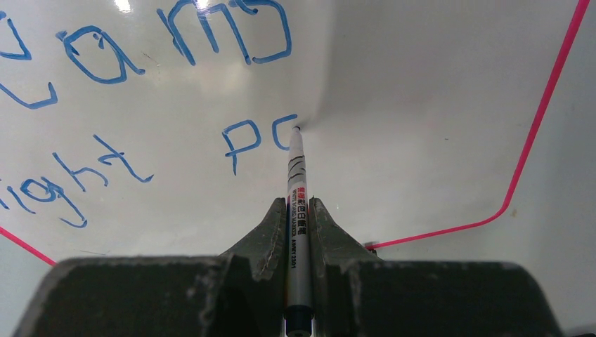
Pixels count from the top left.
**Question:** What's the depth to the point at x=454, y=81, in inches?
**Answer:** 7.3 in

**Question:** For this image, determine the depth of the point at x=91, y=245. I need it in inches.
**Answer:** 10.2 in

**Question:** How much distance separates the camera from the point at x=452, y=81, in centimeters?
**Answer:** 18.6 cm

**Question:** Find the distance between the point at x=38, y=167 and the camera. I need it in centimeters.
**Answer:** 20.0 cm

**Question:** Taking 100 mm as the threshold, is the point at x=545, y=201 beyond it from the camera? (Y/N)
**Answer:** Y

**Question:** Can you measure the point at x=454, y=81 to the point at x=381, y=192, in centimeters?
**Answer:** 10.2 cm

